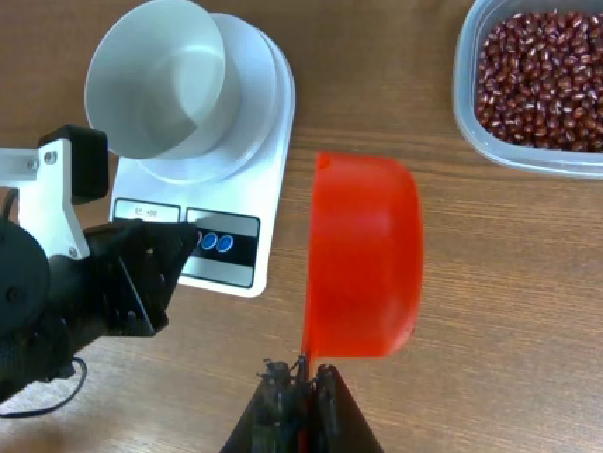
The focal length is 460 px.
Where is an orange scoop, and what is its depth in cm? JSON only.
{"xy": [364, 275], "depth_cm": 9.4}
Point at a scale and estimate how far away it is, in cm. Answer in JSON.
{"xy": [215, 189], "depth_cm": 36.5}
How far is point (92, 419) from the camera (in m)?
0.399
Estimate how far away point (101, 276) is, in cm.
26.6
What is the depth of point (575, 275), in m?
0.295
